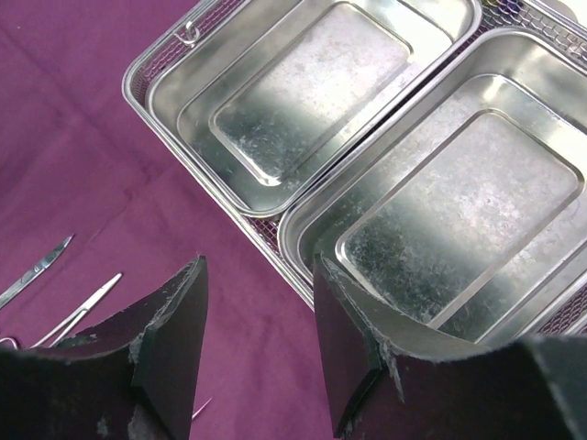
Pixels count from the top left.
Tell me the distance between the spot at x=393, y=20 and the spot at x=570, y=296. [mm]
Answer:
255
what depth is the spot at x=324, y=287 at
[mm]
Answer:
120
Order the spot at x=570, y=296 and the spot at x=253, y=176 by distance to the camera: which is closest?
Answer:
spot at x=570, y=296
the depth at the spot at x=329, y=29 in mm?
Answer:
361
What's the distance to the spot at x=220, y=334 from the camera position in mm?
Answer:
311
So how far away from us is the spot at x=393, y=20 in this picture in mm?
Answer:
352
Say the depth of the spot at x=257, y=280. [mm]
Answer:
319
